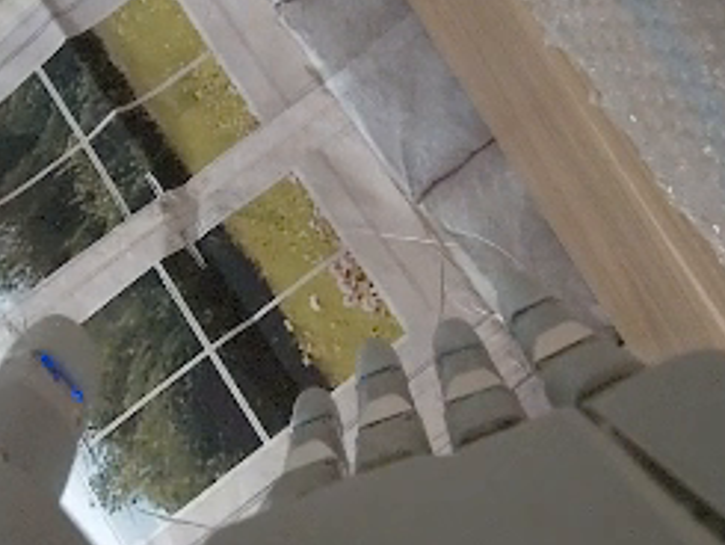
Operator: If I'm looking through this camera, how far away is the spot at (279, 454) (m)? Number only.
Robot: 0.449
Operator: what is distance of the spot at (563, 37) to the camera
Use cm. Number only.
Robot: 31.4
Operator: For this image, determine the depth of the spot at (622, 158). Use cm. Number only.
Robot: 33.5
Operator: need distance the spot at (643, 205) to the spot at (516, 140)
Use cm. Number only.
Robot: 13.5
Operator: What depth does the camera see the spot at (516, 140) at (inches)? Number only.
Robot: 18.3
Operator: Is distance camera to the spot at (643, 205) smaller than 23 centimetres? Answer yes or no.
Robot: no
